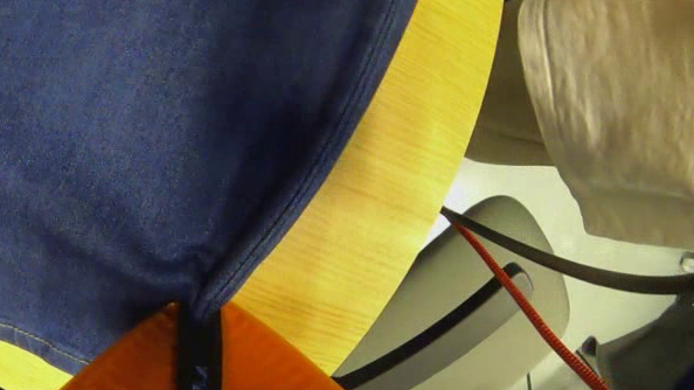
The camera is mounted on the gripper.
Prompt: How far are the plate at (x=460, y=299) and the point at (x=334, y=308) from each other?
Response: No plate in view, so I can't say.

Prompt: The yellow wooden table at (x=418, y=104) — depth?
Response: About 14.9 cm

